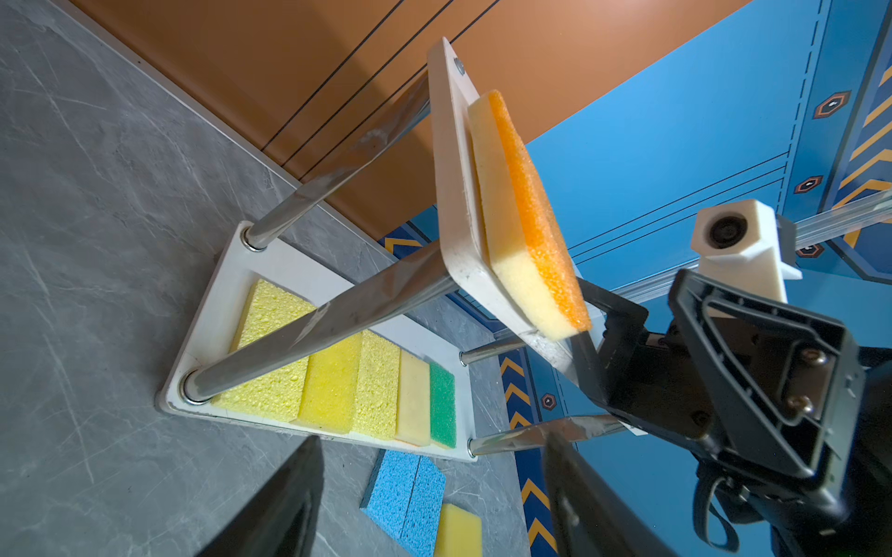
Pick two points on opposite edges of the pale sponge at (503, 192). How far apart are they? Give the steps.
Physical size ≈ 12.7 cm
Endpoints: (470, 105), (560, 338)
Apparent size = sqrt((560 - 470)^2 + (338 - 105)^2) = 250 px
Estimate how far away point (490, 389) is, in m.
0.868
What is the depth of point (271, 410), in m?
0.295
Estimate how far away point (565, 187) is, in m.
0.635
